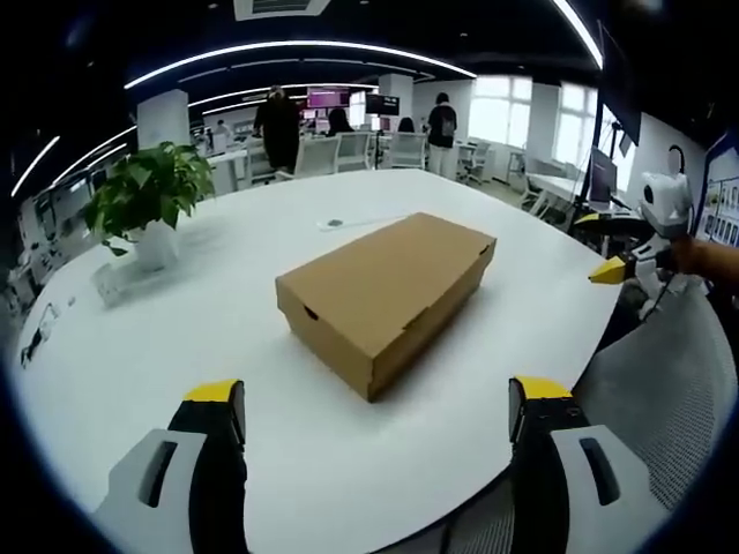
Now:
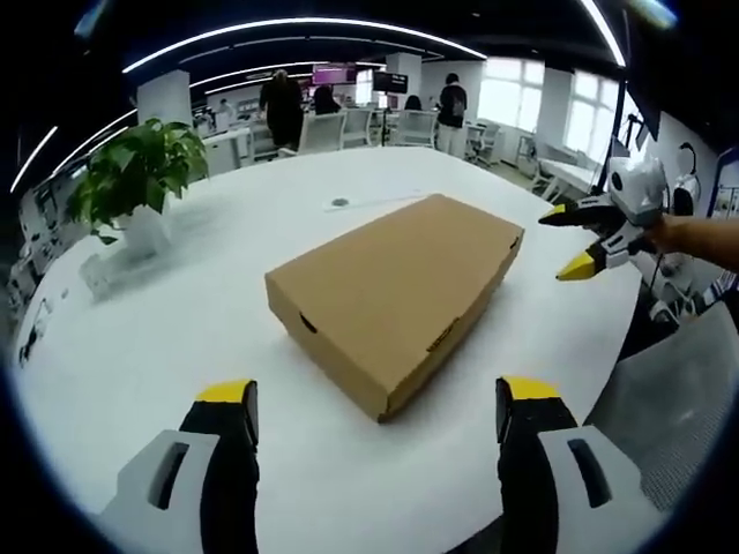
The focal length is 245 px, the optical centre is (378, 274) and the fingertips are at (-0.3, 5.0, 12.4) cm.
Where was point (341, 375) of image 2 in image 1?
[336, 358]
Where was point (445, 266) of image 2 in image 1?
[421, 269]
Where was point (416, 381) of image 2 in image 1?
[397, 357]
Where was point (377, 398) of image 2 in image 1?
[362, 368]
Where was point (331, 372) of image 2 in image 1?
[329, 360]
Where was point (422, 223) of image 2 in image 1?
[404, 237]
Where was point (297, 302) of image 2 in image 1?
[302, 297]
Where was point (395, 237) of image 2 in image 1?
[381, 248]
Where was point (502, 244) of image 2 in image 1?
[473, 251]
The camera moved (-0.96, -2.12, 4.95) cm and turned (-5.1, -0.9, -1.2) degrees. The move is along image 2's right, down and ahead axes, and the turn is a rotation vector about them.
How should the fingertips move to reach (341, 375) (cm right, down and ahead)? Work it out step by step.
Match in image 1: (336, 358)
Lens distortion: small
Corrected for the turn = (336, 358) rotated by (5.1, 0.9, 1.2) degrees = (340, 333)
Parallax in y = 333 - 375 = -42 px
Pixels from centre = 333 - 274 = 59 px
Depth = (focal length × move down - pixels from centre × move ahead) / parallax = (245 × (-2.12) - 59 × 4.95) / (-42) = (-519.4 - 292.05) / (-42) = -811.45 / (-42) = 19.3 cm
Right of the camera ≈ -3.1 cm
Down from the camera ≈ 8.6 cm
Offset = (right, down, depth) - fingertips = (-3.1, 8.6, 19.3) - (-0.3, 5.0, 12.4) = (-2.8, 3.6, 6.9) cm
Would closing now pinch that exact spot? no
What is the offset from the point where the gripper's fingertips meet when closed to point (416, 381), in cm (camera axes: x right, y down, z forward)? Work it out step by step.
Match in image 1: (397, 357)
Lens distortion: too large to triangulate
Depth ≈ 16.5 cm
Right of the camera ≈ 2.8 cm
Down from the camera ≈ 7.8 cm
Offset = (right, down, depth) - fingertips = (2.8, 7.8, 16.5) - (-0.3, 5.0, 12.4) = (3.1, 2.8, 4.1) cm
Would closing now pinch that exact spot? no
